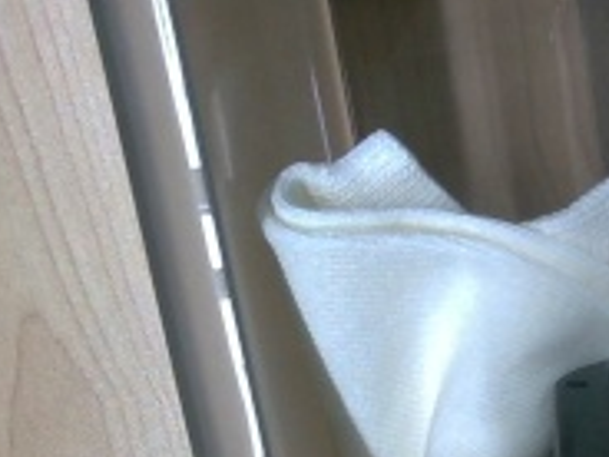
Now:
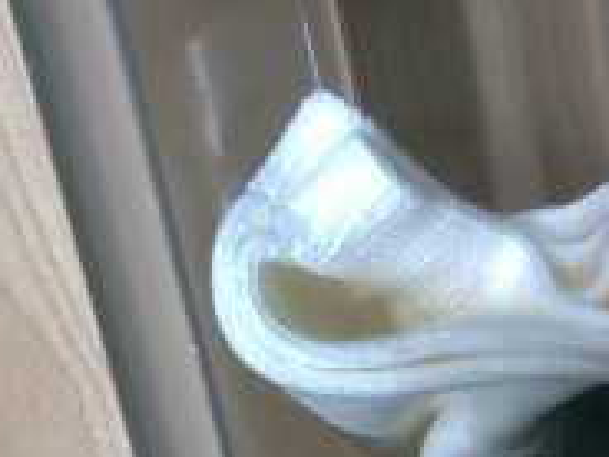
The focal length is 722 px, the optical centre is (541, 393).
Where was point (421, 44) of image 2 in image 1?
[415, 107]
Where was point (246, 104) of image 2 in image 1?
[260, 155]
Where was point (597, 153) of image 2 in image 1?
[567, 203]
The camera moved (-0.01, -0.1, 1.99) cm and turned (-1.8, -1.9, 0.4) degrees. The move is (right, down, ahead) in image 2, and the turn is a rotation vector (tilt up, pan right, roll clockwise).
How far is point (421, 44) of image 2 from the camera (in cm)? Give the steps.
In image 1: (415, 107)
Lens distortion: small
With the camera's turn undone = (415, 107) rotated by (1.8, 1.9, -0.4) degrees = (436, 83)
Parallax in y = 83 − 44 = 39 px
Pixels from centre = 83 − 393 = -310 px
Depth = (focal length × move down − pixels from centre × move ahead) ÷ parallax = (722 × (-0.1) − (-310) × 1.99) ÷ 39 = (-72.2 − (-616.9)) ÷ 39 = 544.7 ÷ 39 = 14.0 cm
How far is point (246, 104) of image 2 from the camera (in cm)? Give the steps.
In image 1: (260, 155)
Lens distortion: small
With the camera's turn undone = (260, 155) rotated by (1.8, 1.9, -0.4) degrees = (283, 135)
Parallax in x = 283 − 246 = 37 px
Pixels from centre = 283 − 541 = -258 px
Depth = (focal length × move right − pixels from centre × move ahead) ÷ parallax = (722 × (-0.01) − (-258) × 1.99) ÷ 37 = (-7.22 − (-513.42)) ÷ 37 = 506.2 ÷ 37 = 13.7 cm
